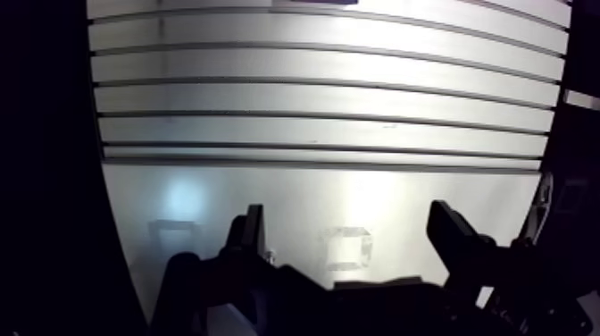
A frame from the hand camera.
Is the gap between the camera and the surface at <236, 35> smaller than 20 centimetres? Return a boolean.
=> False
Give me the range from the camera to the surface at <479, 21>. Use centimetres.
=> 42.1
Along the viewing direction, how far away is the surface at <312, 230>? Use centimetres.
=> 57.0
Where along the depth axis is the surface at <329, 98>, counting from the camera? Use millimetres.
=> 481
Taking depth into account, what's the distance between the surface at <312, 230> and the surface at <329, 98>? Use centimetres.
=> 22.1
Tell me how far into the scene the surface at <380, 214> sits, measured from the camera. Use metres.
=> 0.558
